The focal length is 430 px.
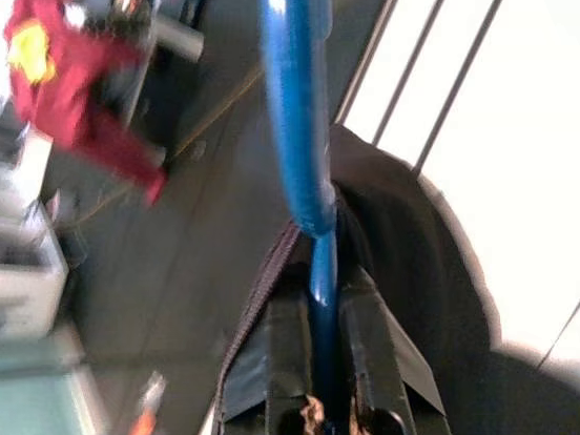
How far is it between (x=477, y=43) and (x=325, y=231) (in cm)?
89.8

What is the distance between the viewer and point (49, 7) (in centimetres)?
128.9

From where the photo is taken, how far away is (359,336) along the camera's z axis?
0.231 ft

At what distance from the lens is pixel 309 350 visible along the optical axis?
66 millimetres

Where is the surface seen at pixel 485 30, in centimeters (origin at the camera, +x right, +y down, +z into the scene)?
(37.2, -35.4, 82.2)

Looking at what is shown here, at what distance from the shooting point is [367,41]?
0.994m

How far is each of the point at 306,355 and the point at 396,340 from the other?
0.015 m

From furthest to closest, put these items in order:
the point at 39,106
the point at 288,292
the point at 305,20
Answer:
the point at 39,106, the point at 288,292, the point at 305,20

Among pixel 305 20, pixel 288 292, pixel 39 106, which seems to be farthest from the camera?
pixel 39 106

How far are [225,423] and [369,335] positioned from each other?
2.6cm

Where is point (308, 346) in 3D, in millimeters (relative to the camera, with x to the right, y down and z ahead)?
(3, 20, 66)

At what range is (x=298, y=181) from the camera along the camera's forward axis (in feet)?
0.210

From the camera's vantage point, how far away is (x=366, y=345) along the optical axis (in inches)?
2.71

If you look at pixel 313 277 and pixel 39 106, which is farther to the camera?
pixel 39 106

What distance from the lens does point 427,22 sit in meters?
0.905

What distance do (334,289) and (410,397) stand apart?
0.023 meters

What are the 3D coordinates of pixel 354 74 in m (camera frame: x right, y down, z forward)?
(0.151, -0.335, 1.002)

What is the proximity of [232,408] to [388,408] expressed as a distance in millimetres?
23

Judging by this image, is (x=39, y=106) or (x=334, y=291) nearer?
(x=334, y=291)

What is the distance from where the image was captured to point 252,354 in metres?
0.065

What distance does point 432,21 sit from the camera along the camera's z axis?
896 mm
